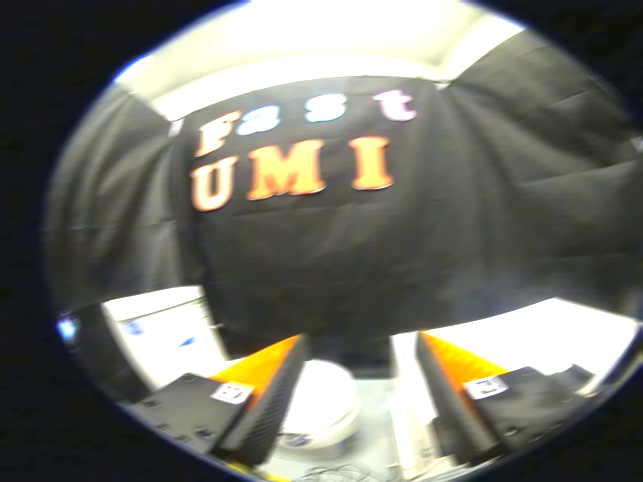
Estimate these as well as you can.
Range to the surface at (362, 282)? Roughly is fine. About 107 centimetres.
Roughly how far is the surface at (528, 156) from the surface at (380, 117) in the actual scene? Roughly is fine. About 98 centimetres.
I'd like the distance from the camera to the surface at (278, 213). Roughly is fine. About 116 centimetres.
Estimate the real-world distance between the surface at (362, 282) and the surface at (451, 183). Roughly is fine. About 78 centimetres.
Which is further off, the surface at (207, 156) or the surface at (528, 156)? The surface at (207, 156).
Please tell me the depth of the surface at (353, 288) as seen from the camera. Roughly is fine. About 108 centimetres.
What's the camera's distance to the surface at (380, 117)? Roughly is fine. About 106 centimetres.
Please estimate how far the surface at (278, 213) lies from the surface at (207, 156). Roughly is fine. About 81 centimetres.
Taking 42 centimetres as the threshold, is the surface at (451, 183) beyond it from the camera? Yes.
